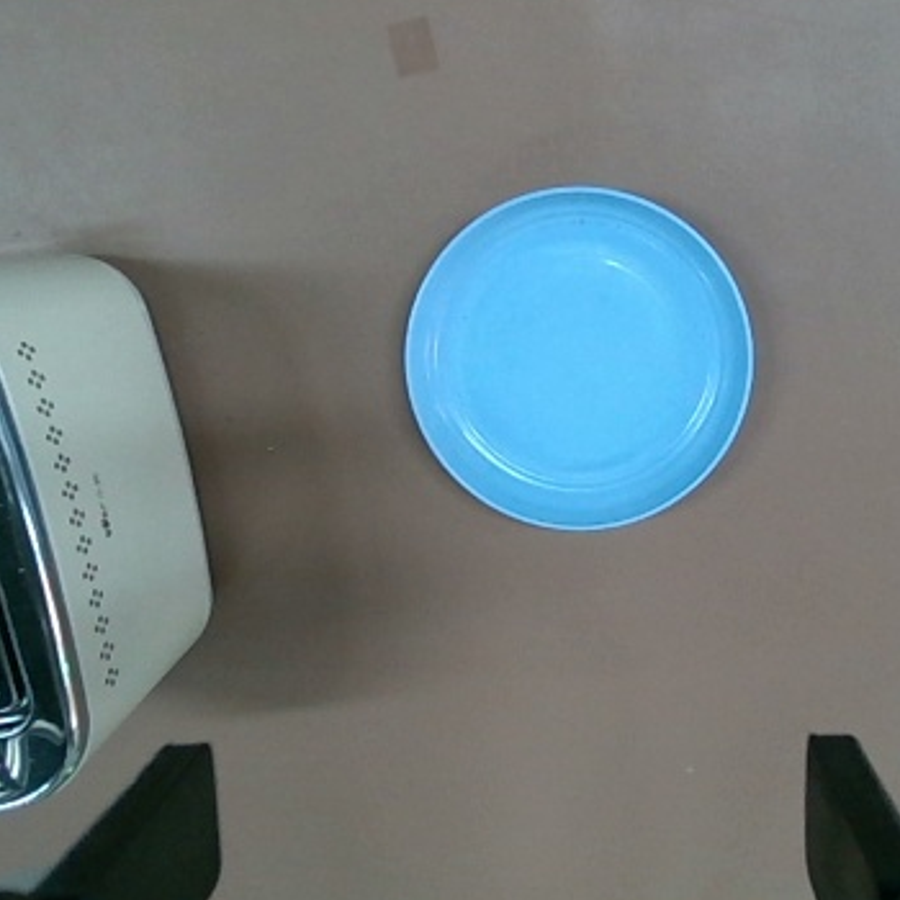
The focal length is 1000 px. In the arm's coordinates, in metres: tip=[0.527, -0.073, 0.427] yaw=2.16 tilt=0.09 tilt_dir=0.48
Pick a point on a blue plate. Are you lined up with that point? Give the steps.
Blue plate: at (582, 361)
Going straight down, the gripper lands at: (571, 357)
Error right in the image ≈ 0.006 m
Error up in the image ≈ -0.003 m
Image right, in the arm's axes = (cos(yaw), sin(yaw)) = (cos(2.16), sin(2.16)) = (-0.556, 0.831)
Image up, in the arm's axes = (-sin(yaw), cos(yaw)) = (-0.831, -0.556)
Move = error right * image right + error up * image up = 0.006 * (-0.556, 0.831) + (-0.003) * (-0.831, -0.556) = (-0.001, 0.007) m
Goal = tip + move = (0.527, -0.073) + (-0.001, 0.007) = (0.526, -0.066) m
Distance to move = sqrt((-0.001)^2 + 0.007^2) = 0.007 m
Lined up (within 0.02 m)? 0.007 < 0.02, so yes
